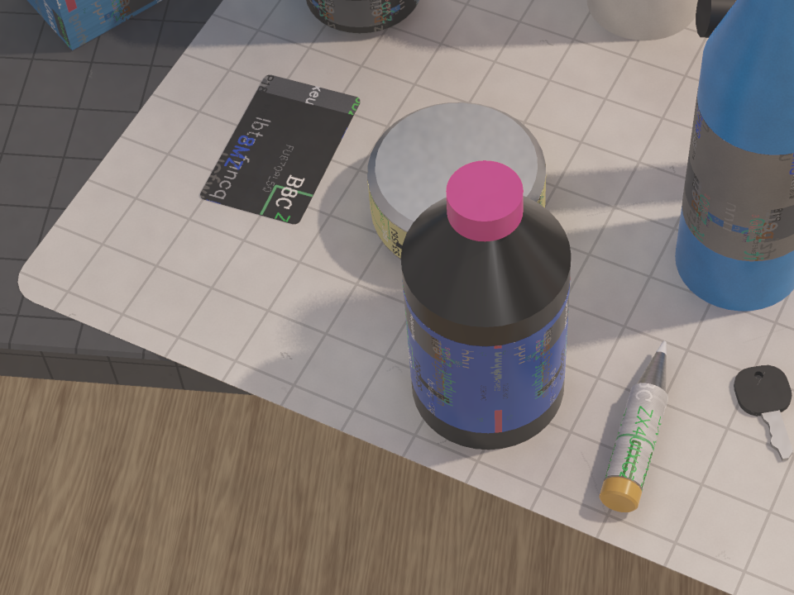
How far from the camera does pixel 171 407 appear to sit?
1.517m

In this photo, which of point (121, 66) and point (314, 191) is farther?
point (121, 66)

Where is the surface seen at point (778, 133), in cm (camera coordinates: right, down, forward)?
(15.4, -6.6, 69.2)

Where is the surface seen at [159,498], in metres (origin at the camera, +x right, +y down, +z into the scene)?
(-0.203, 0.172, 1.466)

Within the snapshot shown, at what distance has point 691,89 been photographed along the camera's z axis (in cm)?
87.6

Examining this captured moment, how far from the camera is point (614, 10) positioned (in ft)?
2.908

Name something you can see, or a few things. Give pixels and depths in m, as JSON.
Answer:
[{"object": "bottle", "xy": [486, 310], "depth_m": 0.679}, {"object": "key", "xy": [767, 402], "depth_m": 0.766}]

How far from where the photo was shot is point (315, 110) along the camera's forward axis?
0.880m

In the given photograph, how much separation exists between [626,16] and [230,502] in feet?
2.321

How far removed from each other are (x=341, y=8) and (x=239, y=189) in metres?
0.114

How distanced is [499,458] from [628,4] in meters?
0.261

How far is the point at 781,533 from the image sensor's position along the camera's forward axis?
2.405 feet

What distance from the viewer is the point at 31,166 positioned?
2.856ft

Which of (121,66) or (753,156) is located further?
(121,66)

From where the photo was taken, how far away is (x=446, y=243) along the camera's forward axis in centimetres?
67.9

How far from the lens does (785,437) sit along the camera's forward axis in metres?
0.756

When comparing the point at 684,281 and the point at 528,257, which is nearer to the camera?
the point at 528,257

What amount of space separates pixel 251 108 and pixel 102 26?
0.328ft
